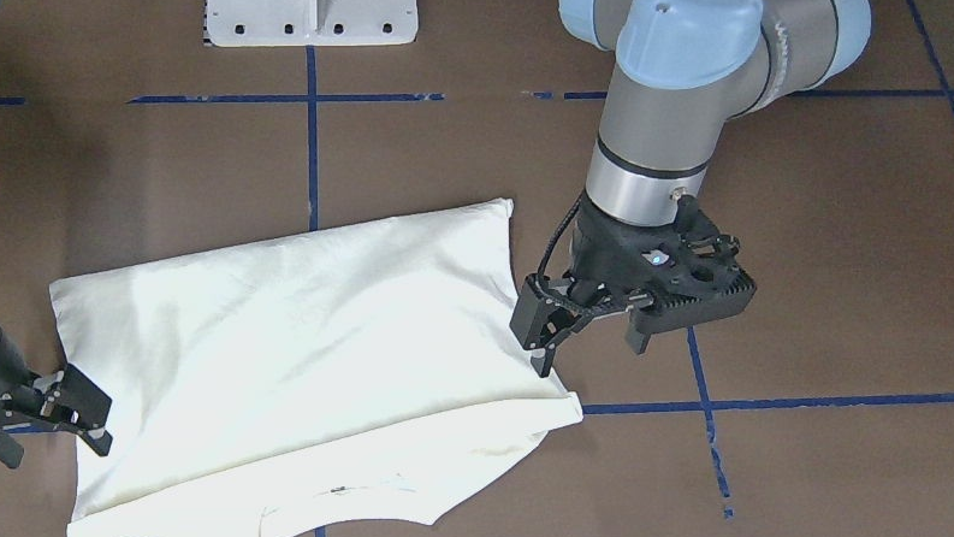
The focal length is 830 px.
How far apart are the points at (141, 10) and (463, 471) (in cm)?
69.5
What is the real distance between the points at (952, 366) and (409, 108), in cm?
65.9
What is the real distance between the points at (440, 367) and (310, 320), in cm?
14.3
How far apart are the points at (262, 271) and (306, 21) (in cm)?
33.8
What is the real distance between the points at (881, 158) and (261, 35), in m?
0.77
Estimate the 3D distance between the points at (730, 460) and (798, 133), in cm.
43.5
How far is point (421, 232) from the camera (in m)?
0.89
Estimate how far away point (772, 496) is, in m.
0.82
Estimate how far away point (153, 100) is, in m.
0.98
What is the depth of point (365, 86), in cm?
100.9
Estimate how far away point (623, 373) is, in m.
0.87
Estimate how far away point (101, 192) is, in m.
0.93
